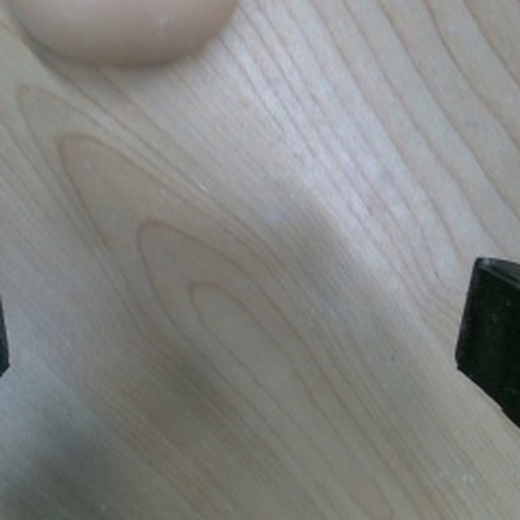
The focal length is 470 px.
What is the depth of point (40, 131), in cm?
11.7
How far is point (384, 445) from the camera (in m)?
0.143
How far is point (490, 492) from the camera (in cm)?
15.0
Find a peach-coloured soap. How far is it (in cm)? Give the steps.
Pixel: (120, 24)
Endpoints: (29, 33), (217, 33)
Apparent size = 217 - 29 = 188 px
Actual size ≈ 4.5 cm
Depth = focal length × actual size / apparent size = 470 × 4.5 / 188 = 11.2 cm
